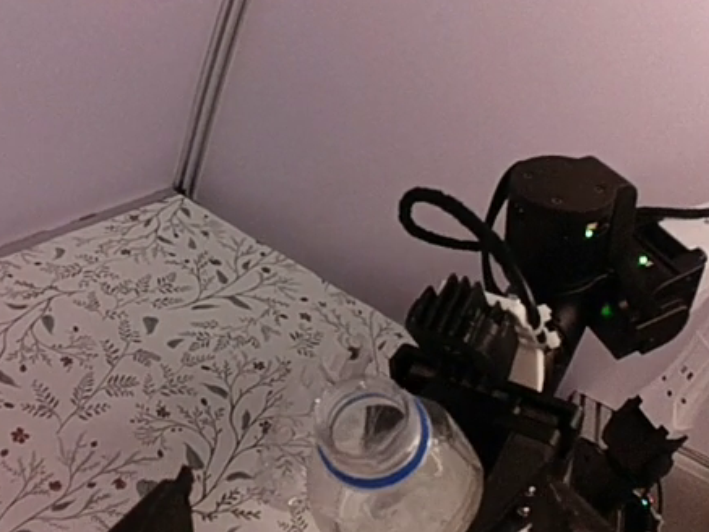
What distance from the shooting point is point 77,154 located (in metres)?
0.67

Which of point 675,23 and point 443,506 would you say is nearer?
point 443,506

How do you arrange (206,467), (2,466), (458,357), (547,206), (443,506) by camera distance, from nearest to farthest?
(443,506) → (458,357) → (547,206) → (2,466) → (206,467)

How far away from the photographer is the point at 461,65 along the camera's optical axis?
69.9cm

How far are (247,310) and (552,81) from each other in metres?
0.49

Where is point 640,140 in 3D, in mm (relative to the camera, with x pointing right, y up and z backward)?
(369, 158, -637)

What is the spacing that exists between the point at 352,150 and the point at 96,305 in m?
0.42

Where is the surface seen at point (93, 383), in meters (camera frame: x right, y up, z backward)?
(-0.258, -0.119, -0.500)

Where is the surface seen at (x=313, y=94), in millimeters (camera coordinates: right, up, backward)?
(-61, 256, -800)

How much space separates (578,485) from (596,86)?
0.50 metres

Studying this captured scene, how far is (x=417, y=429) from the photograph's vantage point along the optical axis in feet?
0.47

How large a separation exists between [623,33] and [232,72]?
594mm

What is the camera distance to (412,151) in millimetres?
769

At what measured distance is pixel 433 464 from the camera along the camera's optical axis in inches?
6.66

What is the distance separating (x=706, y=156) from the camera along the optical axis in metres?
0.61

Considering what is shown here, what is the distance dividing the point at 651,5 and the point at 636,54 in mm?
68

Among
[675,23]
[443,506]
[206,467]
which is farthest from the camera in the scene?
[675,23]

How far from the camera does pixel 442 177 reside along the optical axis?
0.76 metres

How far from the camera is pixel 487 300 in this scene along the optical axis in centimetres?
20.2

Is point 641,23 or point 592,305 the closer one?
point 592,305

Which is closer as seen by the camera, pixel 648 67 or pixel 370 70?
pixel 648 67

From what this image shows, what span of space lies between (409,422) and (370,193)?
69.1cm

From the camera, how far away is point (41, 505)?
37.2 cm
